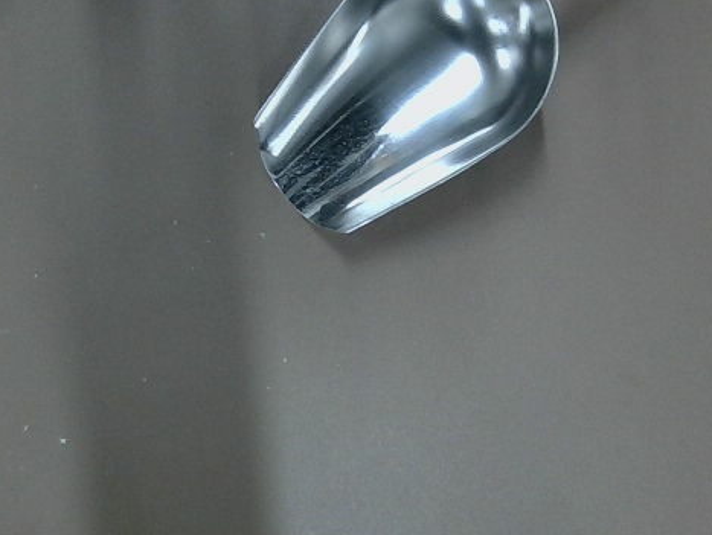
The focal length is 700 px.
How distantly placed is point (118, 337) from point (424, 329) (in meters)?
0.153

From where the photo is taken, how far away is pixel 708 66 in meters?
0.344

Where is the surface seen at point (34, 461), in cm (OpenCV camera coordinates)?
(-16.1, 9.7, 35.7)

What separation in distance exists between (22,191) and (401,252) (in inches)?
7.56

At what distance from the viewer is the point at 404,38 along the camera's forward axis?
321mm

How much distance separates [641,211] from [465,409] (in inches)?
5.16

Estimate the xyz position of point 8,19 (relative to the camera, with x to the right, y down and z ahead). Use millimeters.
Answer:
(-173, -124, 346)

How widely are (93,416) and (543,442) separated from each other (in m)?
0.225

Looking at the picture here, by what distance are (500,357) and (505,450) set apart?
0.046 m

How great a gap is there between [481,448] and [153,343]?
17.2cm

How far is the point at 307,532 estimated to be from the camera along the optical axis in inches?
14.09

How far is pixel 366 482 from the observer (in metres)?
0.356

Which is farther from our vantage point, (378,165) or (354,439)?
(354,439)

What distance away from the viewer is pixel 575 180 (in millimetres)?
348

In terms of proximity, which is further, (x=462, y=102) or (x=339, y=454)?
(x=339, y=454)

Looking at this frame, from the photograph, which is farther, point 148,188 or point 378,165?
point 148,188

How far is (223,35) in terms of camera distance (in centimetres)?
34.6

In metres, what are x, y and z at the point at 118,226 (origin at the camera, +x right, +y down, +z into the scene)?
(-0.119, -0.021, 0.351)

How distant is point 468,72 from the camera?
32.4 centimetres

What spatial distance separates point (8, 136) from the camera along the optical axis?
349 mm

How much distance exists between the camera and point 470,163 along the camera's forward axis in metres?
0.317
